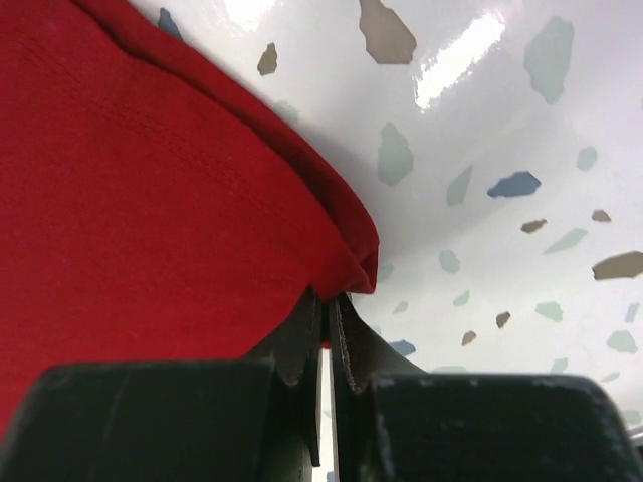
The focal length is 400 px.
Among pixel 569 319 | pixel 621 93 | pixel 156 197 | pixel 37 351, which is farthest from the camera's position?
pixel 37 351

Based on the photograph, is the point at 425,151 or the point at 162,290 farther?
the point at 162,290

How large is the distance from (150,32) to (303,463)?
0.377 ft

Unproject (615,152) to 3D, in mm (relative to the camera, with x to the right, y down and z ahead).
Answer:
(87, -29, 119)

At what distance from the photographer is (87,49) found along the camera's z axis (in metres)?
0.112

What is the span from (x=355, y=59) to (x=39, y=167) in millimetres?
112

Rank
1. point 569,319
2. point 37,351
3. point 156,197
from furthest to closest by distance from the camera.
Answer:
point 37,351 > point 569,319 > point 156,197

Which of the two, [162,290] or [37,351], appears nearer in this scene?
[162,290]

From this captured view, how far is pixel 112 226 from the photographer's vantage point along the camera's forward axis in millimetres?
145

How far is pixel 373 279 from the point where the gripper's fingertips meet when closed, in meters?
0.019

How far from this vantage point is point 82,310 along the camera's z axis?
17.2 centimetres

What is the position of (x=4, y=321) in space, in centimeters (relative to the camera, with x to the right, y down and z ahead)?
(-15.0, 3.4, 18.0)

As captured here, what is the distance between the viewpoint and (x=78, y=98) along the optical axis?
119mm

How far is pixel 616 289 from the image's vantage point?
0.488 feet

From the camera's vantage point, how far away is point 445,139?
0.121m

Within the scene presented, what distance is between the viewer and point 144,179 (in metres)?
0.133

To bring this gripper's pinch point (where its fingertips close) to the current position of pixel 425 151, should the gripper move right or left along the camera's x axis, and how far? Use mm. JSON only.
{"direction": "right", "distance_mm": 31}

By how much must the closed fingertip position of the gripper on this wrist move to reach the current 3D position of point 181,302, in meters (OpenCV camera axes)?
(-0.060, 0.005, 0.014)

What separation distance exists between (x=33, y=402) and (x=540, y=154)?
0.437 feet

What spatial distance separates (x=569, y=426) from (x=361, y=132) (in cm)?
10.4

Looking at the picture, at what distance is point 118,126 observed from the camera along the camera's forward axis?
12.3 cm

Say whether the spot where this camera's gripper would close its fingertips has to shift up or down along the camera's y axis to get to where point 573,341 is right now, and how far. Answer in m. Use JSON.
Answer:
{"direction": "down", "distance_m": 0.022}

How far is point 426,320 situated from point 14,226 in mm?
166

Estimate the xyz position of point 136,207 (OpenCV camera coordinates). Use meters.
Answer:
(-0.069, -0.014, 0.140)

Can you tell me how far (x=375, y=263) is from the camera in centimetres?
14.6

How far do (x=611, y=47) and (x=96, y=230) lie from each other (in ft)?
0.571

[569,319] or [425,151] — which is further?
[569,319]
